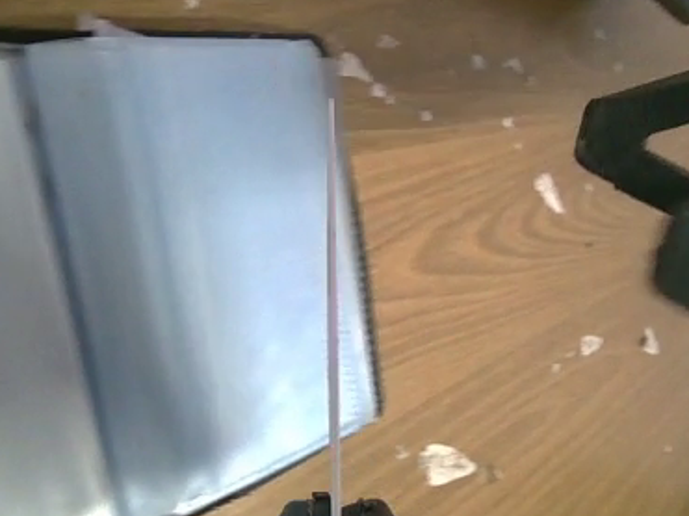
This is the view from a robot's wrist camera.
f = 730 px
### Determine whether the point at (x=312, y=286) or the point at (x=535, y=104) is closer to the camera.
The point at (x=312, y=286)

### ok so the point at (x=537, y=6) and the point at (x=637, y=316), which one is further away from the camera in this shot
The point at (x=637, y=316)

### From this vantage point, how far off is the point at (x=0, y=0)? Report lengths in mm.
135 mm

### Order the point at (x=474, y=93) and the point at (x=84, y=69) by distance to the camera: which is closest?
The point at (x=84, y=69)

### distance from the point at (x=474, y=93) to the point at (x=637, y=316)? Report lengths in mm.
160 mm

